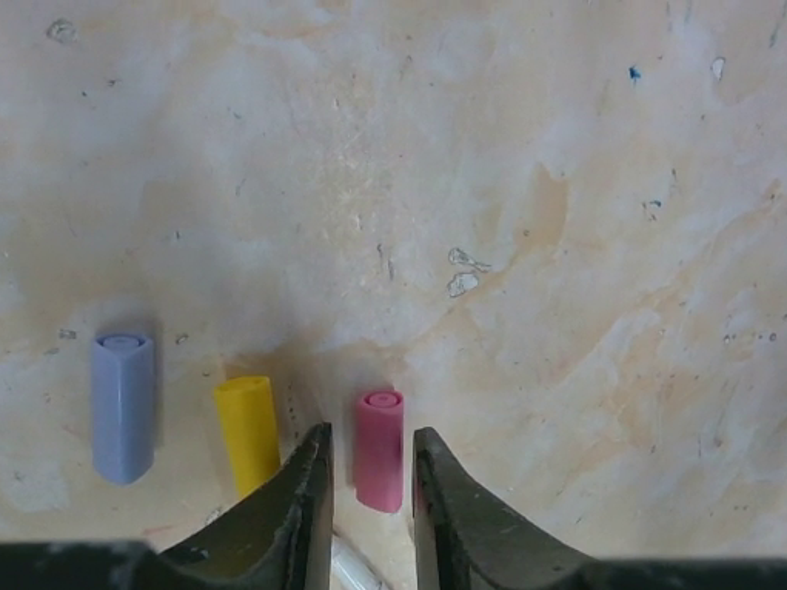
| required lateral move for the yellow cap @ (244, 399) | Left. |
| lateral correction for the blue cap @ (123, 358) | Left. |
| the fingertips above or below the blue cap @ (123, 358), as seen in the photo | Below. |
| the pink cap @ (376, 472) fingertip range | 1cm. |
